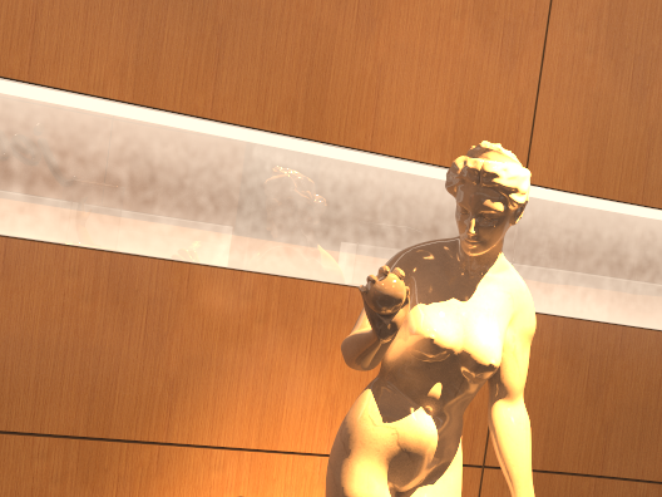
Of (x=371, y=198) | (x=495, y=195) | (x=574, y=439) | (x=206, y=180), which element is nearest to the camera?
(x=495, y=195)

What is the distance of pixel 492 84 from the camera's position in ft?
11.5

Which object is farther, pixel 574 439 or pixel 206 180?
pixel 574 439

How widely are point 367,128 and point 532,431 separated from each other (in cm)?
113

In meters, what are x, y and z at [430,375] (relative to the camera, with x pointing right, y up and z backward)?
(0.25, -0.32, -2.73)

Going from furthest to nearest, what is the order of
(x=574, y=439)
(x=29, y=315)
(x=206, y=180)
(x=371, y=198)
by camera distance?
(x=574, y=439) → (x=371, y=198) → (x=206, y=180) → (x=29, y=315)

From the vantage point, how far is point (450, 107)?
3.45m

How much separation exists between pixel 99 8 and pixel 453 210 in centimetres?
121

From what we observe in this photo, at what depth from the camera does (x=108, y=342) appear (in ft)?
10.0

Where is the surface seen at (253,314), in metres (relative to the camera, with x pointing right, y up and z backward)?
(-0.22, -0.19, -3.21)

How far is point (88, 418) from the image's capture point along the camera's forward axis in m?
3.03

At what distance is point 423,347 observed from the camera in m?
2.68

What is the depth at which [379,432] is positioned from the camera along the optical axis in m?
2.72

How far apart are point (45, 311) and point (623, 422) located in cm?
194

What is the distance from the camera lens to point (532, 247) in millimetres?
3587

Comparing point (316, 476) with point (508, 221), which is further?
point (316, 476)

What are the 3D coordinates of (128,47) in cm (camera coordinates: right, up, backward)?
(-54, 54, -306)

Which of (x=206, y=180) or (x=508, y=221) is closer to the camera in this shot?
(x=508, y=221)

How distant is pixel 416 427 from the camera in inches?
107

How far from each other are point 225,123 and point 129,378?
2.50ft

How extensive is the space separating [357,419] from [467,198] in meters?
0.60

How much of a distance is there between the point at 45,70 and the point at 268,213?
28.4 inches

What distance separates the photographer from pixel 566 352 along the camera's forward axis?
11.9ft
